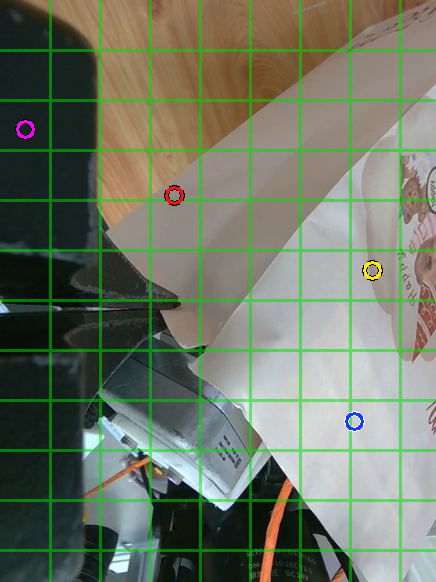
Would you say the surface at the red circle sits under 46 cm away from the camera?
Yes

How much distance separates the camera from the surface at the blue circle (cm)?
13.5 cm

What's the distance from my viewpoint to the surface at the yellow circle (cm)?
13.7 cm

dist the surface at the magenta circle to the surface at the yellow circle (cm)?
12.6 cm

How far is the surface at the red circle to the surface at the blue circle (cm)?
12.4 cm

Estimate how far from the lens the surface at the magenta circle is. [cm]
3.1 cm

